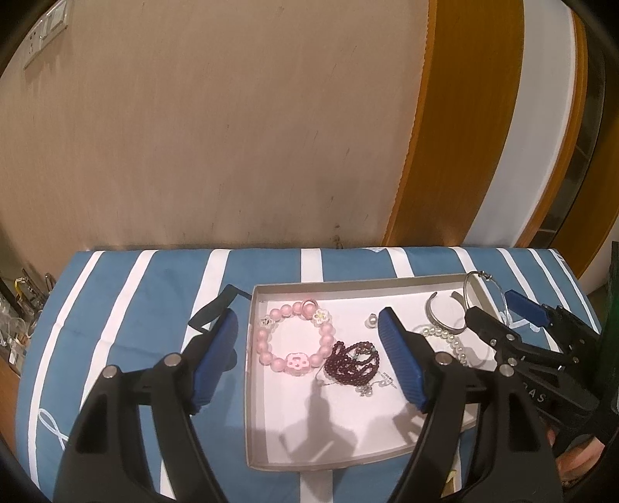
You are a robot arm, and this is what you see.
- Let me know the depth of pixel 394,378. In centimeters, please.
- The range from the camera to pixel 394,378 is 20.6 centimeters.
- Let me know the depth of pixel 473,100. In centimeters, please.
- The range from the camera to pixel 473,100 is 20.3 centimeters.
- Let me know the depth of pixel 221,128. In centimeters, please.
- The range from the camera to pixel 221,128 is 25.1 centimeters.
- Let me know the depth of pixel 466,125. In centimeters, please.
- The range from the camera to pixel 466,125 is 23.0 centimeters.
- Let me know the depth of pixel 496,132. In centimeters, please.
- The range from the camera to pixel 496,132 is 22.9 centimeters.
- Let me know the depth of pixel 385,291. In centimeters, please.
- The range from the camera to pixel 385,291 is 27.9 centimeters.
